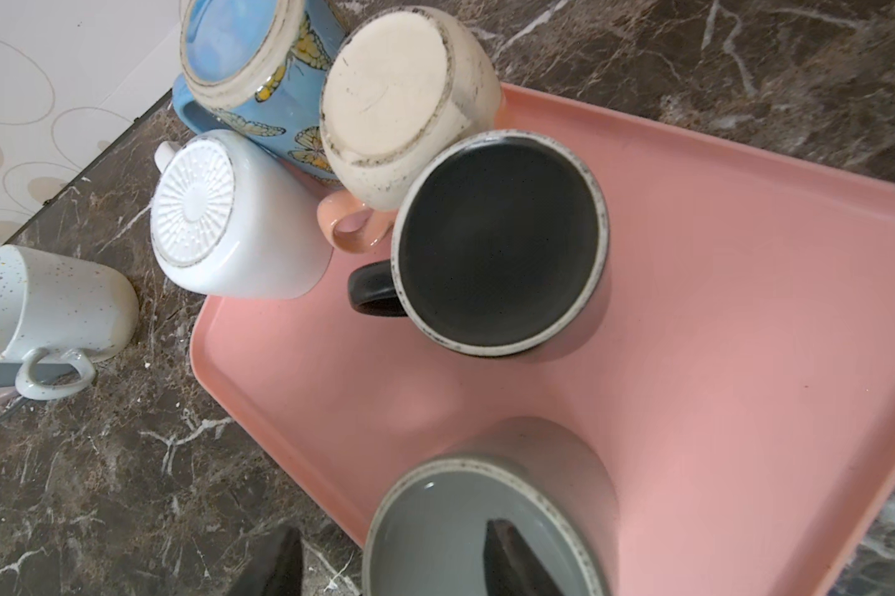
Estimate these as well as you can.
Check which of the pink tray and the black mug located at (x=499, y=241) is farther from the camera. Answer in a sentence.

The pink tray is the farther one.

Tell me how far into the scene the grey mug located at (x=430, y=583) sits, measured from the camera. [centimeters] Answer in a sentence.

The grey mug located at (x=430, y=583) sits about 13.4 cm away.

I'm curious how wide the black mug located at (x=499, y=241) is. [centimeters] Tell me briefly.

7.7 cm or so.

